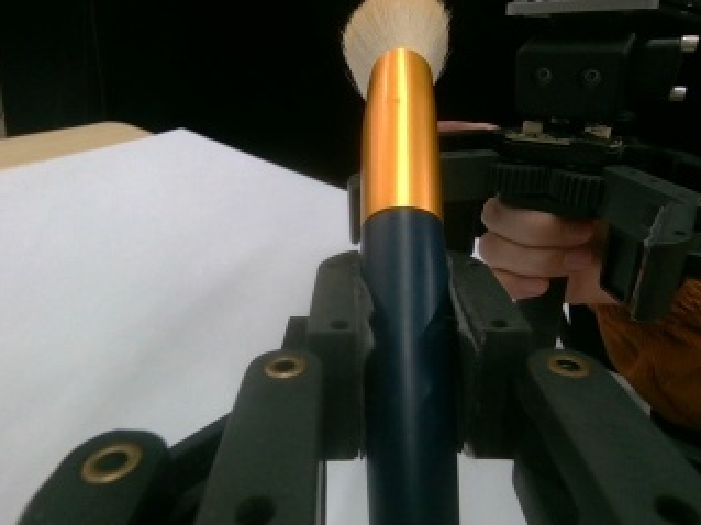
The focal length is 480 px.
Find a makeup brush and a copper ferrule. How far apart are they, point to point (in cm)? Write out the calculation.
Makeup brush: pixel (394, 40), depth ~ 10.6 cm
Copper ferrule: pixel (401, 161), depth ~ 9.0 cm
Gap across the image ~ 3.0 cm
Depth gap = 10.6 - 9.0 = 1.6 cm
Total distance = sqrt(gap across the image**2 + depth gap**2) = sqrt(3.0**2 + 1.6**2) = 3.4 cm
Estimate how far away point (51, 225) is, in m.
0.352
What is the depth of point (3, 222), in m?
0.340
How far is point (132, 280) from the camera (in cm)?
32.3
